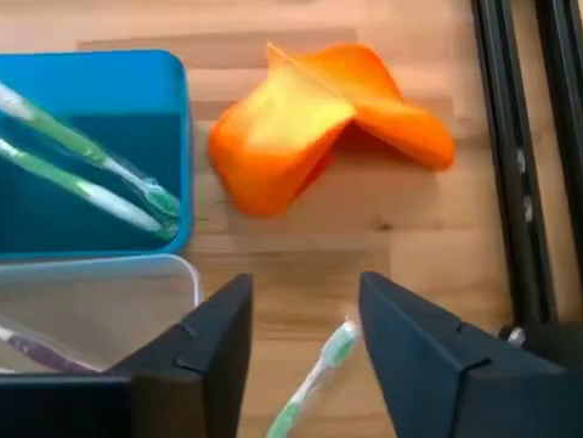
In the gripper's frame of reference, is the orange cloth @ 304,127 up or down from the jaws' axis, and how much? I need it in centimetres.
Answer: 2.5 cm up
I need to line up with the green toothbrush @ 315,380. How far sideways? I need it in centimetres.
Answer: 1.7 cm right
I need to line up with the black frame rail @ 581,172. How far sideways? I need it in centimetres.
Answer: 21.0 cm right
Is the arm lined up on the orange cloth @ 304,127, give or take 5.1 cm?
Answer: yes
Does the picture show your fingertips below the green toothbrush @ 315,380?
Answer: no
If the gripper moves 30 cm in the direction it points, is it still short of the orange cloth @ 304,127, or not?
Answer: no
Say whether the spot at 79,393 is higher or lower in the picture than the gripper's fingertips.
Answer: lower
